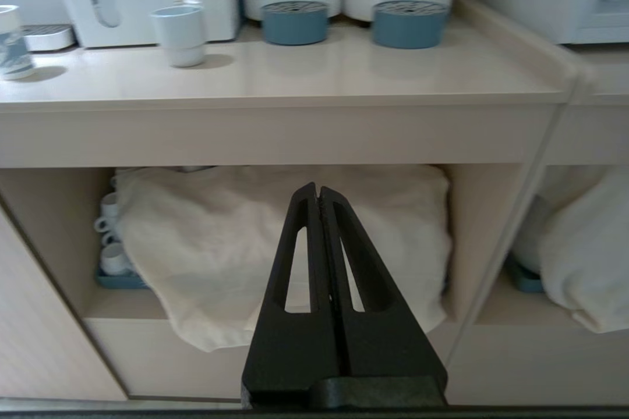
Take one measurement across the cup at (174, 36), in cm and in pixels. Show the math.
Real span ≈ 7.3 cm
Opposite edges: (157, 39), (206, 33)
Apparent span = sqrt((206 - 157)^2 + (39 - 33)^2) = 49 px
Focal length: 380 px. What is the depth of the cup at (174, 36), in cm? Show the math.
Depth = focal length * real span / apparent span = 380 * 7.3 / 49 = 56.6 cm
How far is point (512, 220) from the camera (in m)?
0.609
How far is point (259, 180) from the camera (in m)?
0.831
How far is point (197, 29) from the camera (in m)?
0.570
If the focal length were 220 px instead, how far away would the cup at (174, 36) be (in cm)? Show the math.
Depth = focal length * real span / apparent span = 220 * 7.3 / 49 = 32.8 cm
